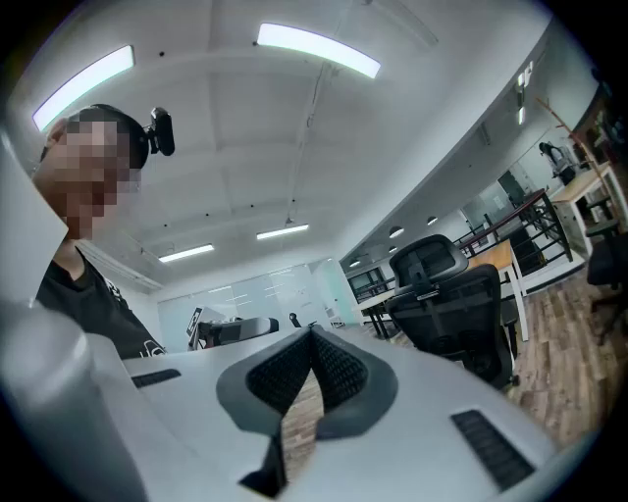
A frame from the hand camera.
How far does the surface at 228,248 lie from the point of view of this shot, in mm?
Roughly 3876 mm.
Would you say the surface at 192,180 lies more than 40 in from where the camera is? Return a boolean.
True
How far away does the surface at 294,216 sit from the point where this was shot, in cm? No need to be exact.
Around 403 cm.
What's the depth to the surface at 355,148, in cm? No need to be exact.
The depth is 276 cm.
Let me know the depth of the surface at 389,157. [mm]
Somewhere near 2400 mm.
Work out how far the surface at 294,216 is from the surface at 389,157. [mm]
roughly 2698 mm
